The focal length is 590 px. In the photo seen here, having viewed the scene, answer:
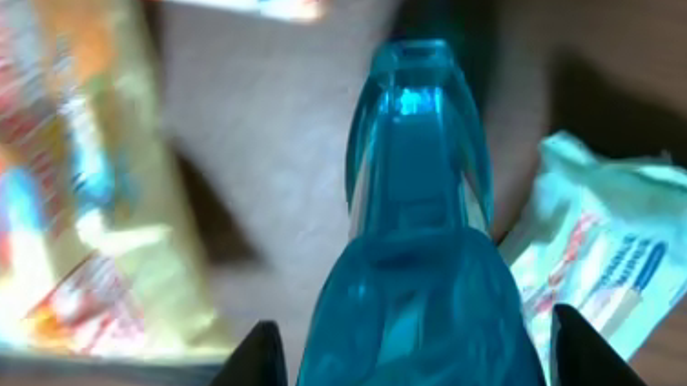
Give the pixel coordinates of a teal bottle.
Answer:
[416, 299]

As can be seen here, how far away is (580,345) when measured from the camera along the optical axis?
79 mm

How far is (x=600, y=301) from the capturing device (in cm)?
18.9

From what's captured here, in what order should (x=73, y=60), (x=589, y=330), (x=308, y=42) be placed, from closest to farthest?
(x=589, y=330) < (x=73, y=60) < (x=308, y=42)

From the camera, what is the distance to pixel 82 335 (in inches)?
7.96

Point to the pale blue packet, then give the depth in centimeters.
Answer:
[625, 252], 17.8 centimeters

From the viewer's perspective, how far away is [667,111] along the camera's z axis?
0.185 m

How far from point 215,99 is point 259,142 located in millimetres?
21

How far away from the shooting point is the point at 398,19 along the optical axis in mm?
182

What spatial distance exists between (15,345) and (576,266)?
0.614 ft

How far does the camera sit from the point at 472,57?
185mm

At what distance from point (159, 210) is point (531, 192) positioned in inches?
5.08

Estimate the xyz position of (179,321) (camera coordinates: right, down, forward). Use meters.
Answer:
(-0.055, 0.043, 0.210)

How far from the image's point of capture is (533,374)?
0.073 metres

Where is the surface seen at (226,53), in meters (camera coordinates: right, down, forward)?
(-0.038, -0.046, 0.196)

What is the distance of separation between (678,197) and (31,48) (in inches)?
7.55

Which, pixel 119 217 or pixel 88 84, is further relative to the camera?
pixel 119 217

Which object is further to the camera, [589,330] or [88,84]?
[88,84]

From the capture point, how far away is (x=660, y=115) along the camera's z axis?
0.186 m
